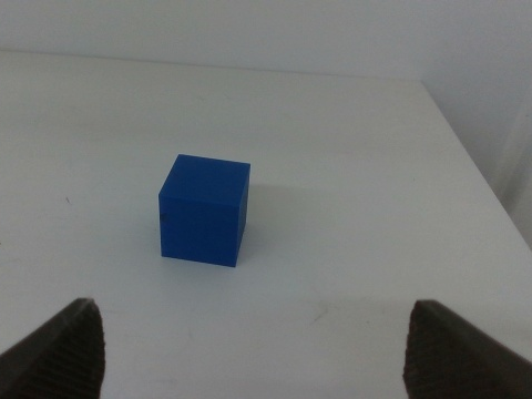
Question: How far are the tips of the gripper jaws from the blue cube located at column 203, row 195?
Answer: The gap is 18.6cm.

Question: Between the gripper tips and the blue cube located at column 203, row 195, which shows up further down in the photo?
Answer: The gripper tips are further down in the photo.

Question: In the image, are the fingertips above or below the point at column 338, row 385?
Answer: In the image, the fingertips are above the point at column 338, row 385.

